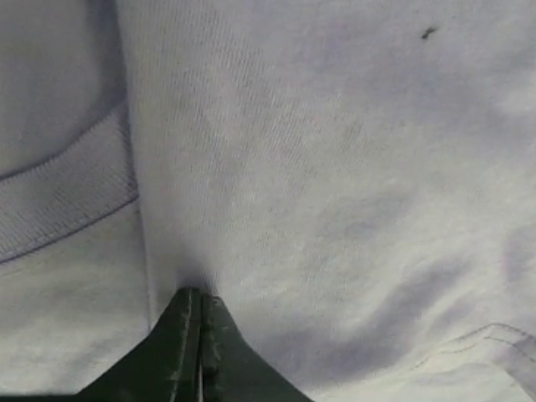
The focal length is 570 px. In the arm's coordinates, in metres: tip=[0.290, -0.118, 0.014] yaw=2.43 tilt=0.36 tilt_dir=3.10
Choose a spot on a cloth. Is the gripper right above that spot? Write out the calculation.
Cloth: pixel (361, 109)
Going straight down, the gripper lands at: (201, 308)
Gap right in the image ≈ 0.034 m
Gap up in the image ≈ 0.053 m
Image right, in the arm's axes = (cos(yaw), sin(yaw)) = (cos(2.43), sin(2.43)) = (-0.757, 0.653)
Image up, in the arm's axes = (-sin(yaw), cos(yaw)) = (-0.653, -0.757)
Move = gap right × image right + gap up × image up = 0.034 × (-0.757, 0.653) + 0.053 × (-0.653, -0.757) = (-0.060, -0.018) m
New position = tip + move = (0.290, -0.118) + (-0.060, -0.018) = (0.230, -0.136) m
Distance to move = √((-0.060)² + (-0.018)²) = 0.063 m
Lined up (within 0.02 m)? 0.063 ≥ 0.02, so no
